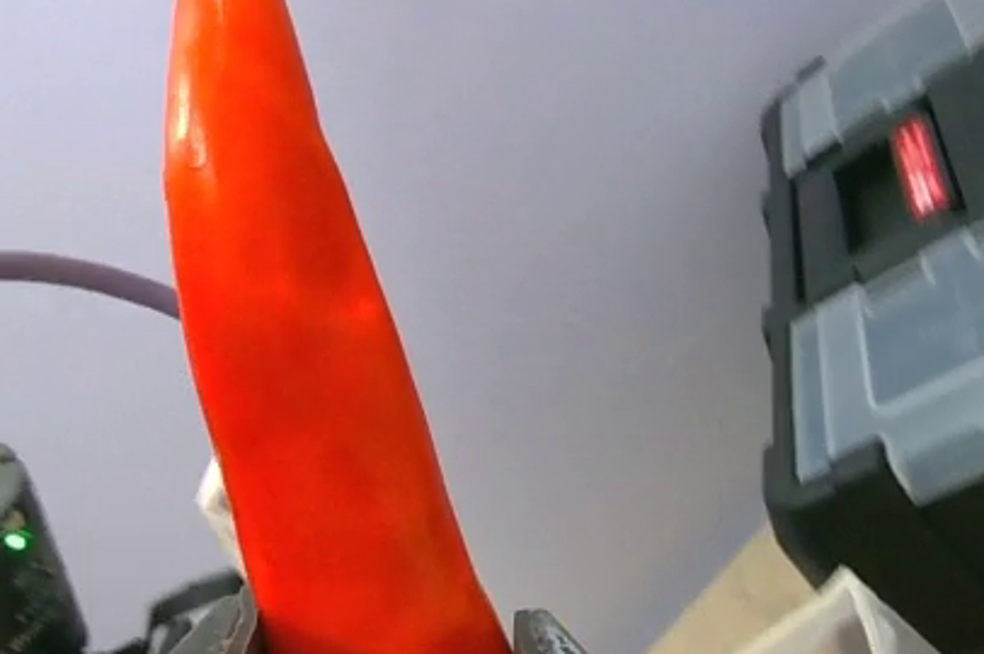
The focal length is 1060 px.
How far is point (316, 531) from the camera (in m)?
0.123
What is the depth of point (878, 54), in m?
0.593
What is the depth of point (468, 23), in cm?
63.8
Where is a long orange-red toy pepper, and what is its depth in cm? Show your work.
Location: (323, 383)
Edges: (218, 463), (428, 422)
Apparent span = √((428 − 218)² + (463 − 422)²) = 214 px
True span ≈ 2.6 cm
Depth = focal length × true span ÷ apparent span = 1060 × 2.6 ÷ 214 = 12.9 cm
